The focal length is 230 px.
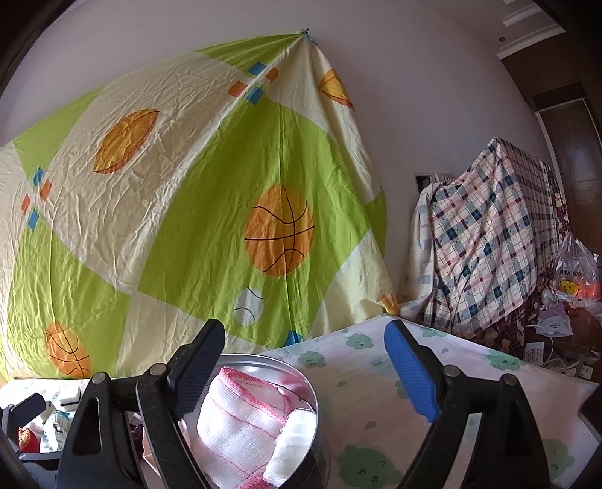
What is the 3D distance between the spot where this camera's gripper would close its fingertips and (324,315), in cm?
33.3

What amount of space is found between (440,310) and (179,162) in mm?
623

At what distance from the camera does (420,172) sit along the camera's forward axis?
54.8 cm

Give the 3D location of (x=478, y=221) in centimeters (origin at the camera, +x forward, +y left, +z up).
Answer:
(42.1, -40.5, 8.6)

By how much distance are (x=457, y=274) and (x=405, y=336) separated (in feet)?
1.517

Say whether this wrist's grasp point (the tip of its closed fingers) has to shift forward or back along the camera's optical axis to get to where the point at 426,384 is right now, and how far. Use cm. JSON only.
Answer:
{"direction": "back", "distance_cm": 6.3}

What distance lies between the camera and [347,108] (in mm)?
425

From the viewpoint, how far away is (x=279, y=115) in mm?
410

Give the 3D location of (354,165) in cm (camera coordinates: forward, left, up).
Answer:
(43.9, -10.5, 19.1)

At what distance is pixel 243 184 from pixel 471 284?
1.719ft

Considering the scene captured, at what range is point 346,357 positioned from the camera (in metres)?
0.347

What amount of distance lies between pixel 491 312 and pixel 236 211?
0.592 meters

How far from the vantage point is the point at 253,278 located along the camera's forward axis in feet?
1.341

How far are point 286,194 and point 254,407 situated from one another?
0.352 metres

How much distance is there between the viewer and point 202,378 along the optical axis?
0.084 meters

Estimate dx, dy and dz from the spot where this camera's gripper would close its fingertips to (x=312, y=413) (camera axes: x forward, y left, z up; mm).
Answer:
(49, -7, -105)

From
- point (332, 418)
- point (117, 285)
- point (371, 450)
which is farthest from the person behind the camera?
point (117, 285)

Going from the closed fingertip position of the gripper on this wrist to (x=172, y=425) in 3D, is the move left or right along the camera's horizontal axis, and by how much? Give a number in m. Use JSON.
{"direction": "left", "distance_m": 0.038}

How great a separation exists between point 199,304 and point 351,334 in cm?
29.4

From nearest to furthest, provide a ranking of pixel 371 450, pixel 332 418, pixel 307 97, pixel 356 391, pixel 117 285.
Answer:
pixel 371 450
pixel 332 418
pixel 356 391
pixel 117 285
pixel 307 97

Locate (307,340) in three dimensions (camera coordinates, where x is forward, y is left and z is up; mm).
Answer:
(436, -8, -161)

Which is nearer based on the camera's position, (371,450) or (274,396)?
(371,450)

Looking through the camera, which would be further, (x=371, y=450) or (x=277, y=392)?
(x=277, y=392)

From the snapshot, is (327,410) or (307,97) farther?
(307,97)

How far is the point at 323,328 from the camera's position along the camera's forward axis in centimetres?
45.2

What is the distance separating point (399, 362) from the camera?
0.094 metres

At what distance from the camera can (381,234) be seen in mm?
455
